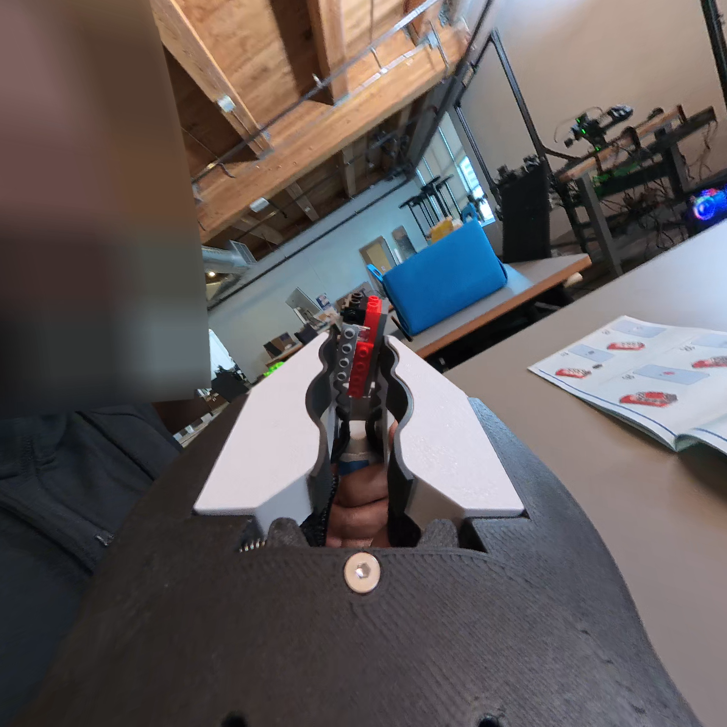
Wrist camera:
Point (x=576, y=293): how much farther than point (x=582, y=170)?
0.54 m.

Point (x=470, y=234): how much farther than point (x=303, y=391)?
0.95 m.

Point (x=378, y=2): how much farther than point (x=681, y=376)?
2.99 m.

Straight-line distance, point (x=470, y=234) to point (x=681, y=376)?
0.92 m

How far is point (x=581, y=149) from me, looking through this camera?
Depth: 2.77 m.

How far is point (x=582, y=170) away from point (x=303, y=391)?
Close to 2.80 m.

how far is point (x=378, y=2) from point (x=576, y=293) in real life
It's about 3.69 m.

